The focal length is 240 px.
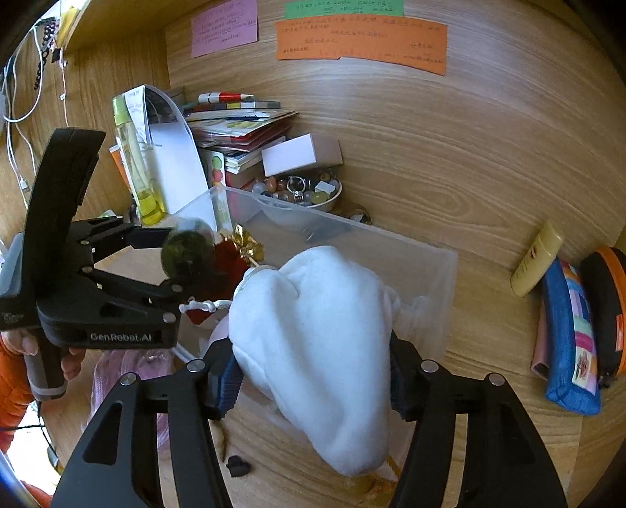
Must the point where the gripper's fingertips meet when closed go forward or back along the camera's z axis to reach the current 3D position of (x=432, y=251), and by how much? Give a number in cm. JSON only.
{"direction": "forward", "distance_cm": 4.3}

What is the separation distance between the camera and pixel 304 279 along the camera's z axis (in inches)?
4.05

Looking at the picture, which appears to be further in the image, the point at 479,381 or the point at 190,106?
the point at 190,106

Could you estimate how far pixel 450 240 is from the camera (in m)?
0.28

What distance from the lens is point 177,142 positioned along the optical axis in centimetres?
23.8

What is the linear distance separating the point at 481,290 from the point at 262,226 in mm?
269

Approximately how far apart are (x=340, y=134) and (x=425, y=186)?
12.4 cm

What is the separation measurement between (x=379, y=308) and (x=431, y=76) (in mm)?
250

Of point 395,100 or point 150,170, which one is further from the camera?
point 150,170

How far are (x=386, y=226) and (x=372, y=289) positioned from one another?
0.24m

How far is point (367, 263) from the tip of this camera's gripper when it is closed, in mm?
105

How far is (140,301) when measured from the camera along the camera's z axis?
0.350ft

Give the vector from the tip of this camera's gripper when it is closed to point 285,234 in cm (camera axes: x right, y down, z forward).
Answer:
(-2.5, -6.2, 11.9)

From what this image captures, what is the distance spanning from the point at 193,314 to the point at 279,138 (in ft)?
0.78

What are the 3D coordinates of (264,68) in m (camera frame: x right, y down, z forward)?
(-0.062, -0.263, 0.251)

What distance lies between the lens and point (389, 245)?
0.19m

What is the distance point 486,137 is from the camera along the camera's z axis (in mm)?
185

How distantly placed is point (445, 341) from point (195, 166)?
0.30 metres

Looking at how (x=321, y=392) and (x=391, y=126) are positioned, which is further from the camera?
(x=391, y=126)

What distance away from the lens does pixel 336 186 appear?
28.0 cm

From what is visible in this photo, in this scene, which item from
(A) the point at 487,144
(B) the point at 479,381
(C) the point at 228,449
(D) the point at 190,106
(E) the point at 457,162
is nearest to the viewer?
(B) the point at 479,381

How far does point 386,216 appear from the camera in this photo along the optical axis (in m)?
0.31

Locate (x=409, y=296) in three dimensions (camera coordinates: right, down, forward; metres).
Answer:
(0.095, 0.035, 0.214)

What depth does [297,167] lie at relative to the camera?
25.0 centimetres

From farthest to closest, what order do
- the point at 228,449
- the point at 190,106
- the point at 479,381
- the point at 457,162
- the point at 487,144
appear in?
the point at 190,106, the point at 457,162, the point at 487,144, the point at 228,449, the point at 479,381

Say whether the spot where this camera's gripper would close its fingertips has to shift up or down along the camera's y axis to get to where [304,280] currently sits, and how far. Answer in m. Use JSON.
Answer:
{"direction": "up", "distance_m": 0.027}

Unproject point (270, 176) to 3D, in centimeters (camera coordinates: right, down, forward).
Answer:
(-4.5, -9.8, 27.2)
